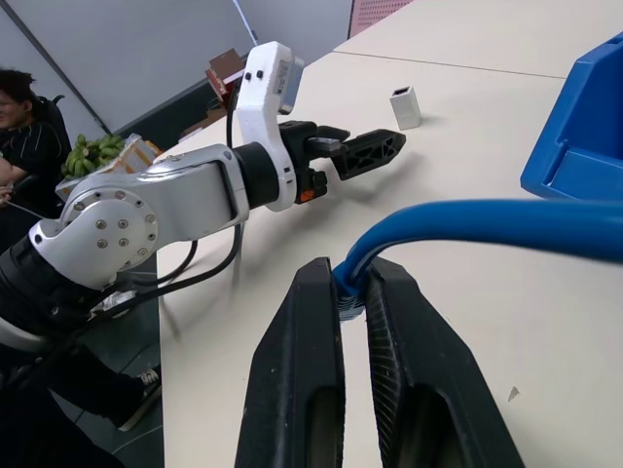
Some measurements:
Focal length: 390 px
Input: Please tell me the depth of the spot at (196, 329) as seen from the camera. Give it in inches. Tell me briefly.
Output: The depth of the spot at (196, 329) is 10.9 in.
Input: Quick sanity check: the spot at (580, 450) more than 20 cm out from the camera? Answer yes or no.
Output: no
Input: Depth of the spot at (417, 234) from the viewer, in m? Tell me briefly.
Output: From the lens, the spot at (417, 234) is about 0.061 m away.
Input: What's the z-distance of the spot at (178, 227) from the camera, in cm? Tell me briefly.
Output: Relative to the camera, the spot at (178, 227) sits at a depth of 25.1 cm.
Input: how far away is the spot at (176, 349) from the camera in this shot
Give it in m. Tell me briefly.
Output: The depth of the spot at (176, 349) is 0.270 m.
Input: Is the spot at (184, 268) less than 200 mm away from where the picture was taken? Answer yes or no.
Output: no
